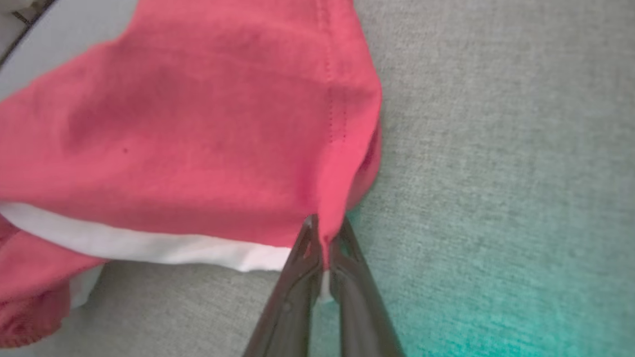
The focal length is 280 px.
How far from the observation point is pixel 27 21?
1.437m

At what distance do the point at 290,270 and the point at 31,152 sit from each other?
0.124 m

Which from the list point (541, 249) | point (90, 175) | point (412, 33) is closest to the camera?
point (541, 249)

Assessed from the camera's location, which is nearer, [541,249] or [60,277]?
[541,249]

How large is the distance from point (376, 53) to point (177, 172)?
3.66 inches

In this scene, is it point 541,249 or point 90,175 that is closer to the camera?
point 541,249

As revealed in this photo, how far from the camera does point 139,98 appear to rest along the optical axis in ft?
0.326

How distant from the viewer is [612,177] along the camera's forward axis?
7.5 cm

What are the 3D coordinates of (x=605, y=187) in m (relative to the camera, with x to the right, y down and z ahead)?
(0.082, 0.002, 0.074)

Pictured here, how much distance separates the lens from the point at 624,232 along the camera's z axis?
69mm

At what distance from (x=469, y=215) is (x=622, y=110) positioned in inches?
2.22

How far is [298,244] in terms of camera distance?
83 mm

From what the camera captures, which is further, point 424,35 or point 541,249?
point 424,35

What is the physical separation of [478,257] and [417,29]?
0.094 metres

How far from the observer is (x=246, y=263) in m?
0.101

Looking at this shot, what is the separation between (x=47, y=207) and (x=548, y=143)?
0.172 meters

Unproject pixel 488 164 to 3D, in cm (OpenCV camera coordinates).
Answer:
(5.5, -0.4, 8.8)

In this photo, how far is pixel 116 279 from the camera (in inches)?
5.10

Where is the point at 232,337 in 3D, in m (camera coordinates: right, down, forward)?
(-0.032, 0.059, 0.098)

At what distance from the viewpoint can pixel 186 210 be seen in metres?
0.097

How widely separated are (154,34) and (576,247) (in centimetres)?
14.4

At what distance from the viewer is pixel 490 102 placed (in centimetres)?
9.5

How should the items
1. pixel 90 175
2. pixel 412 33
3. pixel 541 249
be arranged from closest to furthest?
pixel 541 249 < pixel 90 175 < pixel 412 33
